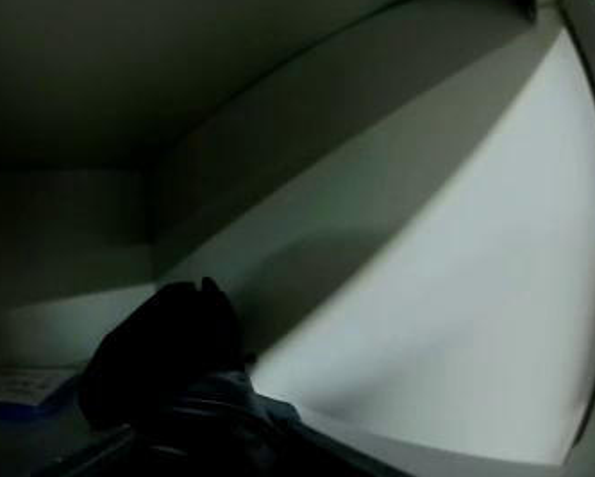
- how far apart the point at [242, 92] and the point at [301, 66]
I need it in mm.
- approximately 55 millimeters
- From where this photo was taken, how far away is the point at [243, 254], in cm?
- approximately 20.6 centimeters
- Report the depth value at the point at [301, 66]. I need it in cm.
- approximately 16.7 centimeters
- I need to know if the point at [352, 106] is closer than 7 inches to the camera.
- yes
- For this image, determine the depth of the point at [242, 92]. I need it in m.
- approximately 0.200 meters
